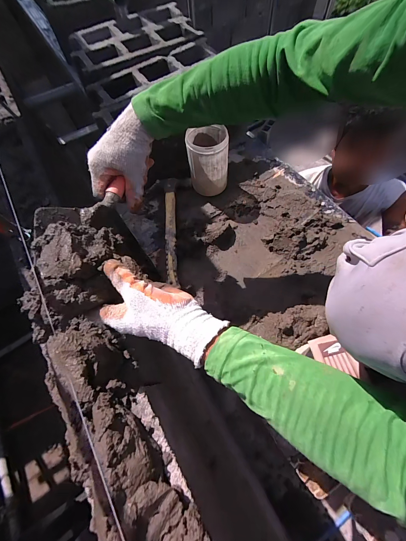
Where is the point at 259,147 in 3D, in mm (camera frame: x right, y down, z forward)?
(184, -403, 779)

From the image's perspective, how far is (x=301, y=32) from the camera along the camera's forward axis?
0.850 feet

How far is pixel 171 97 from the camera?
32.6 cm

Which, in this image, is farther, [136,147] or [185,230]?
[185,230]

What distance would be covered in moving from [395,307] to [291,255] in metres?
0.469

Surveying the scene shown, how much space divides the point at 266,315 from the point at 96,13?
1179 mm

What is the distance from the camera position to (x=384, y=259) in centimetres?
18.1

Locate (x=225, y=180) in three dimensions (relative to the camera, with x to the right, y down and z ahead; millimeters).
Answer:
(62, -253, 679)

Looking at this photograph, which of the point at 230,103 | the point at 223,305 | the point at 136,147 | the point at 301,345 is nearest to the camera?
the point at 230,103

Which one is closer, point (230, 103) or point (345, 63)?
point (345, 63)

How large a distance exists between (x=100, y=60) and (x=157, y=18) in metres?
0.282

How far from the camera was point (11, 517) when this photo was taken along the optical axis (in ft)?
5.244

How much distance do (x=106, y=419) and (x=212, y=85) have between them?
45.4cm

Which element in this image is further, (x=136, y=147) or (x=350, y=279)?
(x=136, y=147)

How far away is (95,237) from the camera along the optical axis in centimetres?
39.6

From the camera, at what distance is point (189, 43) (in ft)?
2.283

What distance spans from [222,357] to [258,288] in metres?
0.343

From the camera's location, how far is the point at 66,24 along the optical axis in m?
0.853

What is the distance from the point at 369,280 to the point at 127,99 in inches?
27.57

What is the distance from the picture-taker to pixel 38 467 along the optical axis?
1.817 metres

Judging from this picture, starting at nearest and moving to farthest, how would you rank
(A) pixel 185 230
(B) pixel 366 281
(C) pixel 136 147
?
1. (B) pixel 366 281
2. (C) pixel 136 147
3. (A) pixel 185 230

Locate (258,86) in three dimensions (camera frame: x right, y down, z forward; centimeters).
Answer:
(7.0, -23.6, 29.9)

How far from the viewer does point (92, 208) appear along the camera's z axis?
40.6 centimetres
